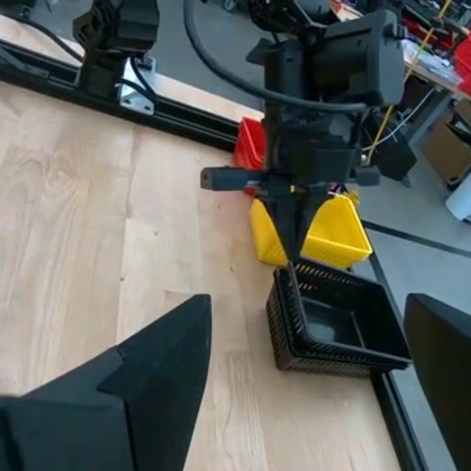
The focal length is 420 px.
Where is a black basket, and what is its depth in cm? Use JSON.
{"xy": [363, 352], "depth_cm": 43.5}
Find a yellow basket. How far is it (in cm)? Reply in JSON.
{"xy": [336, 246], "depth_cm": 53.8}
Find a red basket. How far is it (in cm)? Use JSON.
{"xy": [249, 151], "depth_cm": 61.6}
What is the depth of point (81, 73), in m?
0.579
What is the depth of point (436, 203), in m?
3.207
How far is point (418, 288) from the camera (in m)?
2.291
